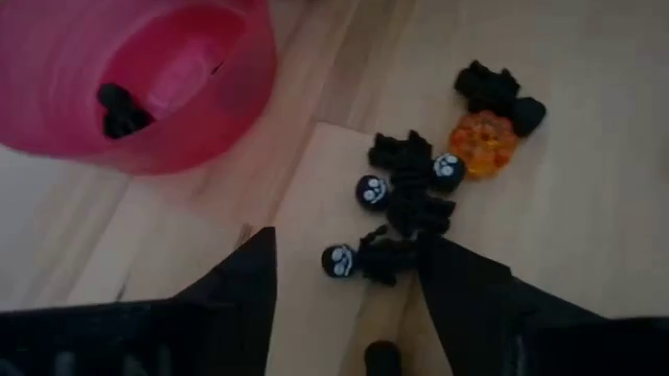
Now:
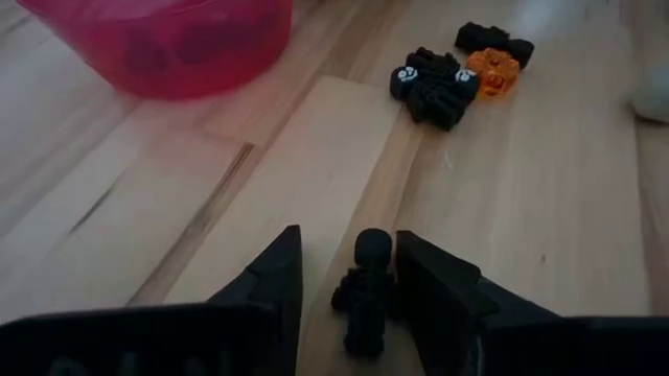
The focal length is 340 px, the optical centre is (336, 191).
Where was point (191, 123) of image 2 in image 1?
[189, 198]
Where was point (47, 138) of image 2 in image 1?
[58, 223]
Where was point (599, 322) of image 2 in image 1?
on the gripper
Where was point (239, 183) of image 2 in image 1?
hidden
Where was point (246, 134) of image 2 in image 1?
[244, 210]
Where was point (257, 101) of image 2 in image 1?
[252, 165]
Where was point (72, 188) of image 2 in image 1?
[92, 282]
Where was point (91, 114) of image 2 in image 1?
[92, 190]
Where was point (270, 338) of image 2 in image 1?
on the gripper
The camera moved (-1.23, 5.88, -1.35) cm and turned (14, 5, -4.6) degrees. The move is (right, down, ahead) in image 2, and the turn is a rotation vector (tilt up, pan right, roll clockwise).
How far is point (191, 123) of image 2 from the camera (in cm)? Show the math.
In image 1: (189, 198)
Lens distortion: small
With the camera's turn undone = (189, 198) rotated by (-14, -5, 4.6) degrees = (143, 271)
Disparity in y = 271 - 123 = 148 px
Pixels from centre = 271 - 191 = 80 px
Depth = (focal length * move down - pixels from centre * move ahead) / disparity = (340 * 5.88 - 80 * (-1.35)) / 148 = (1999.2 - (-108)) / 148 = 2107.2 / 148 = 14.2 cm
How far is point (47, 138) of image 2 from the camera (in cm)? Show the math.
In image 1: (58, 223)
Lens distortion: small
With the camera's turn undone = (58, 223) rotated by (-14, -5, 4.6) degrees = (-17, 290)
Disparity in y = 290 - 138 = 152 px
Pixels from centre = 290 - 191 = 99 px
Depth = (focal length * move down - pixels from centre * move ahead) / disparity = (340 * 5.88 - 99 * (-1.35)) / 152 = (1999.2 - (-133.65)) / 152 = 2132.85 / 152 = 14.0 cm
